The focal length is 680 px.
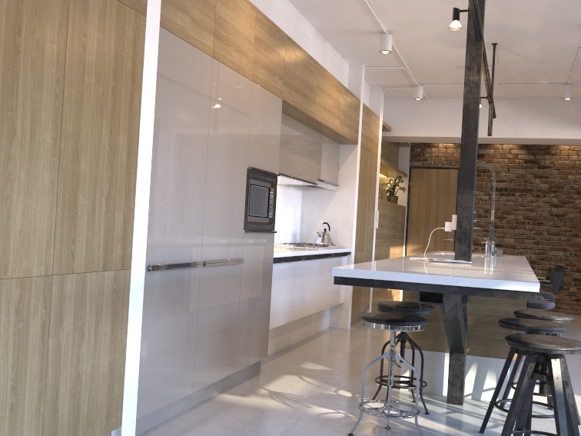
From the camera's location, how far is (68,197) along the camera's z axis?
2.67m

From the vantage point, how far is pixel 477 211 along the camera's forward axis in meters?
10.5

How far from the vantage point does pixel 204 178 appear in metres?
3.82

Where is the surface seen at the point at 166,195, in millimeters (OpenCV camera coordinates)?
(-619, -111, 3409)

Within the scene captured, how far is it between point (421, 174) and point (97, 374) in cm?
847

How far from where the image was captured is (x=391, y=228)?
378 inches

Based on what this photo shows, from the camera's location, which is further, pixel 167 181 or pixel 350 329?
pixel 350 329

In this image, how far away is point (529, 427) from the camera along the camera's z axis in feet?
11.3

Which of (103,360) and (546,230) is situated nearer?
(103,360)

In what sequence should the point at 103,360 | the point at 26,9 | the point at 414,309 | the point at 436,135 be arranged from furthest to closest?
the point at 436,135, the point at 414,309, the point at 103,360, the point at 26,9

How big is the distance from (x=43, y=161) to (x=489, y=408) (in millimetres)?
2628

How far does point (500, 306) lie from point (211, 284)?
1.89 m

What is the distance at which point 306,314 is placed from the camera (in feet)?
19.7

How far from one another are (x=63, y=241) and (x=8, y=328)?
41 cm

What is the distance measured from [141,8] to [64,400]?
1.73 meters

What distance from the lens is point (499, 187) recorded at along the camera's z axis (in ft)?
34.1

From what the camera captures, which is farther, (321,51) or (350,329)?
(350,329)

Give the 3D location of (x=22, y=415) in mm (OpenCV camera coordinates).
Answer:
(-972, 717, 2486)

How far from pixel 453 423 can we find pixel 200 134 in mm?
2168

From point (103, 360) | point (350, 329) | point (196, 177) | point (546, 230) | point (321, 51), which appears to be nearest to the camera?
point (103, 360)

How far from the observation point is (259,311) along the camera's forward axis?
474cm

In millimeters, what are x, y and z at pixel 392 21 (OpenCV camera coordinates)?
(870, -1680, 5809)

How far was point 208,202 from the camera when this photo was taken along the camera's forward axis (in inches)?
153
